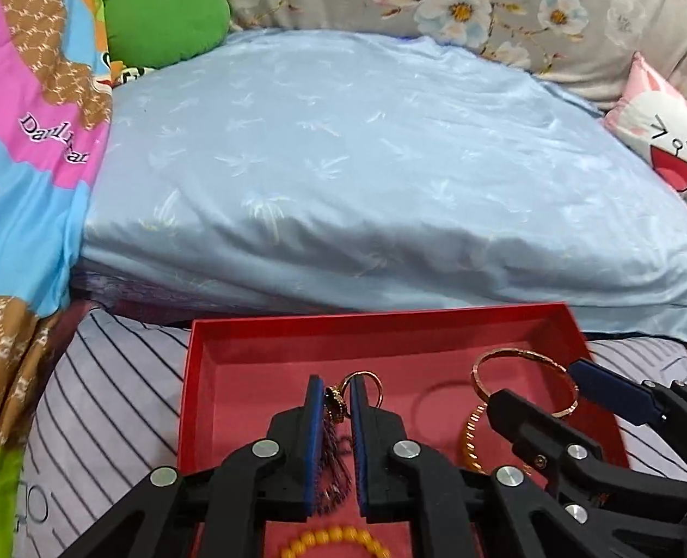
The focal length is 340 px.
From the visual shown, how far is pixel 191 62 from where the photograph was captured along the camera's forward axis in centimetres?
55.8

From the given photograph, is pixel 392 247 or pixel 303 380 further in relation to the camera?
pixel 392 247

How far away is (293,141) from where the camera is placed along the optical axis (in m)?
0.32

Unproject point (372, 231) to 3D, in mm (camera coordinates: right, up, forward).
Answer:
(22, 36, 249)

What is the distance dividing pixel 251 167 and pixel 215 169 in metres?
0.03

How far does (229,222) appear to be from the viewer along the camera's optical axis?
0.781ft

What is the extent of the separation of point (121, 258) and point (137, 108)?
0.29 meters

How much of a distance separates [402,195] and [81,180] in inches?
11.80

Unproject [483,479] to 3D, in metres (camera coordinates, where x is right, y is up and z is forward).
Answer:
(0.036, -0.050, 0.068)

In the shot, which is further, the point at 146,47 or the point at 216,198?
the point at 146,47

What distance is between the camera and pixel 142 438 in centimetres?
15.8

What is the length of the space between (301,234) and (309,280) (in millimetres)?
44

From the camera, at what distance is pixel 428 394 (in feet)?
0.64

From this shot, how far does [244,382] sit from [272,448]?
0.402 feet

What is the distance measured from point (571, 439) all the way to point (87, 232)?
340mm

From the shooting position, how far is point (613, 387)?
0.381 ft

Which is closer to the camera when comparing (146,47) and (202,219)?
(202,219)

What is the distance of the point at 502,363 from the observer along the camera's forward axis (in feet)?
0.70

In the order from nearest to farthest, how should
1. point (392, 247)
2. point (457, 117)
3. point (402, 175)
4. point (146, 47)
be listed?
point (392, 247), point (402, 175), point (457, 117), point (146, 47)

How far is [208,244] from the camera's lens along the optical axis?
0.24 metres

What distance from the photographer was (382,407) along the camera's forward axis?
0.617 ft

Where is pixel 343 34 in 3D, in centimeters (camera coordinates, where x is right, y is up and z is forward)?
(0.4, 64.7, 71.0)

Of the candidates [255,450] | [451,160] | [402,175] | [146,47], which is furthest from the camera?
[146,47]
